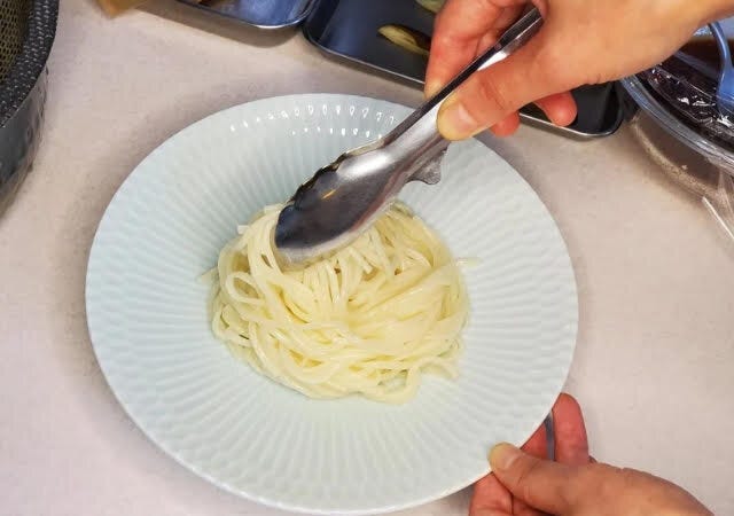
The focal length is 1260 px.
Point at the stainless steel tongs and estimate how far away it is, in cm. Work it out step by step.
Location: (377, 170)
Endpoints: (281, 257), (540, 21)
Size in pixels = sqrt((540 - 281)^2 + (257 - 21)^2) = 350 px
Physical size: about 16.3 cm
Distance = focal length * physical size / size in pixels = 1260 * 16.3 / 350 = 58.7 cm
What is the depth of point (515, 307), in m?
0.651
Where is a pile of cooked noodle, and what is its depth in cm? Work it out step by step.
Location: (344, 310)
Endpoints: (209, 305), (466, 314)
Size in pixels = sqrt((466 - 209)^2 + (314 - 305)^2) = 257 px
Physical size: about 13.2 cm
Distance = focal length * physical size / size in pixels = 1260 * 13.2 / 257 = 64.7 cm
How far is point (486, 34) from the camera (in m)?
0.660
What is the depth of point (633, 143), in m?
0.778
